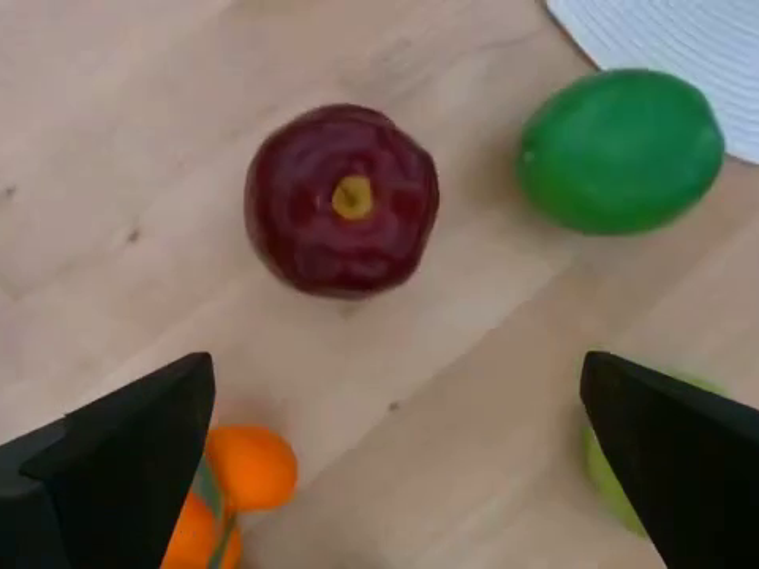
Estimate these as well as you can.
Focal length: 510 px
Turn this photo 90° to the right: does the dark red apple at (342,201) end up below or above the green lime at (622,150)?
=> above
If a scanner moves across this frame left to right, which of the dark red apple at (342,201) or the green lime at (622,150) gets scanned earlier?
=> the dark red apple
